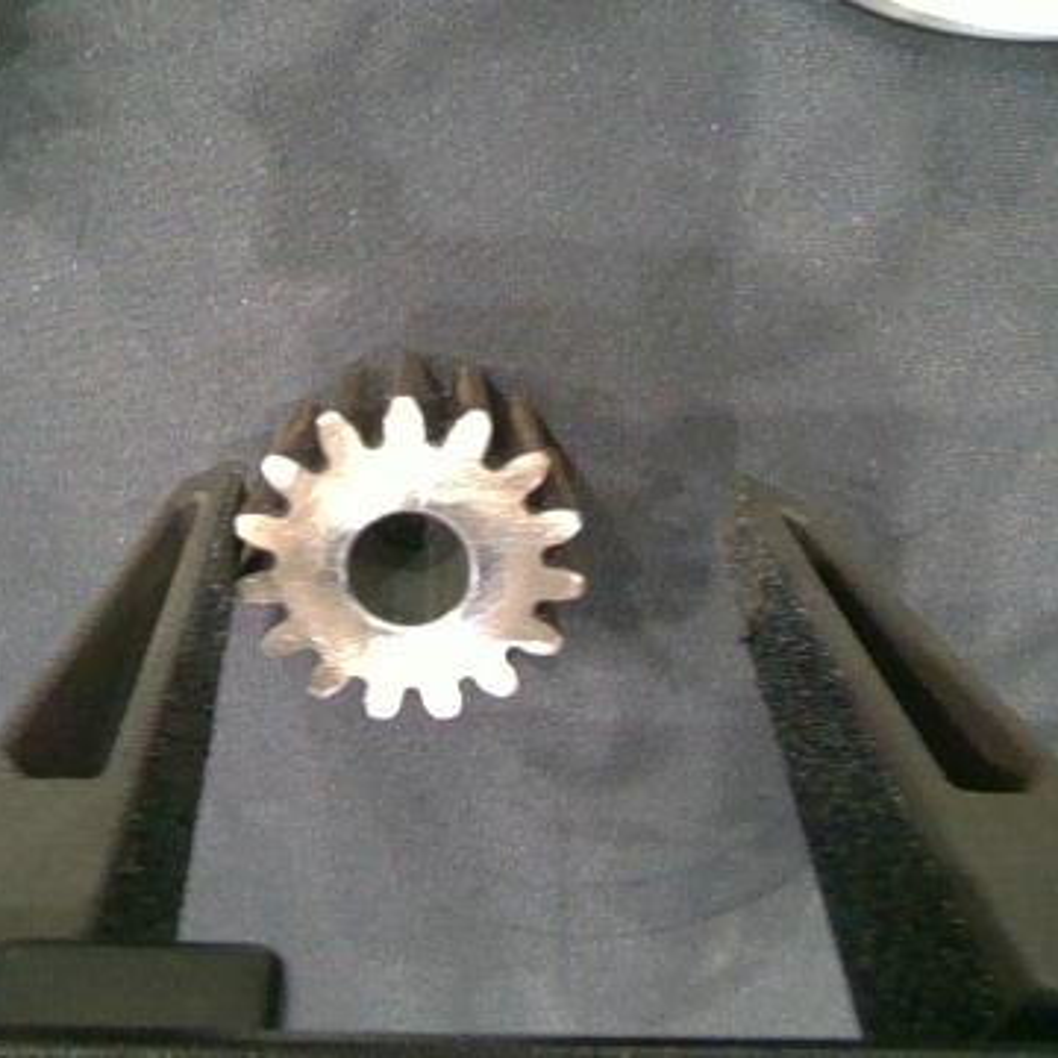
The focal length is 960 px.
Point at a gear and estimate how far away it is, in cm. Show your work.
Position in the image: (395, 627)
Edges: (265, 604), (569, 479)
Apparent span = √((569 − 265)² + (604 − 479)²) = 329 px
Physical span ≈ 3.9 cm
Depth = focal length × physical span ÷ apparent span = 960 × 3.9 ÷ 329 = 11.4 cm
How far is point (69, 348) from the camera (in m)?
0.127
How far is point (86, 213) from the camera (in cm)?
12.0
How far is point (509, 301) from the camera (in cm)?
12.3
